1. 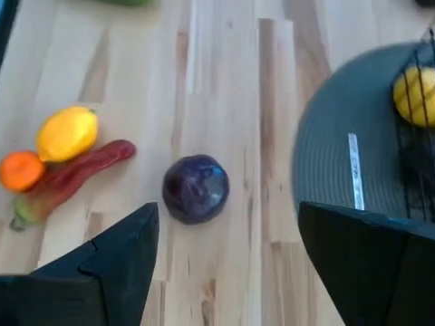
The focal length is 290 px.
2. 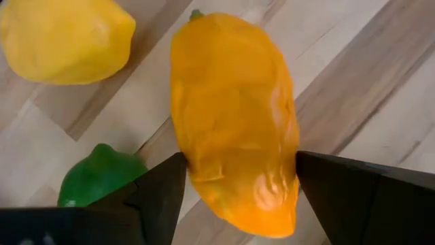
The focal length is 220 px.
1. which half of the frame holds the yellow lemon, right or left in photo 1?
Left
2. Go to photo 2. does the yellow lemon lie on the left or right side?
Left
